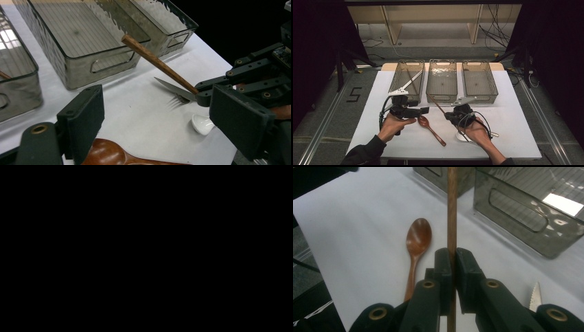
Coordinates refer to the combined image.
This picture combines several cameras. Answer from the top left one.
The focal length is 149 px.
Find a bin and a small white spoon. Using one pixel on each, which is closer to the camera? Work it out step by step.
Bin: at (86, 38), depth: about 31.8 cm
Small white spoon: at (202, 124), depth: about 28.6 cm
Comparison: 28.6 < 31.8
Closer: small white spoon
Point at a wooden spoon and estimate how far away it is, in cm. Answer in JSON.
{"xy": [113, 154], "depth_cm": 19.3}
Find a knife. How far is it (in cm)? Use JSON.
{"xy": [173, 89], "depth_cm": 31.4}
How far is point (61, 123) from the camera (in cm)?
6.3
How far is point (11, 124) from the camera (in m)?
0.184
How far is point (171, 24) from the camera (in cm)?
44.8
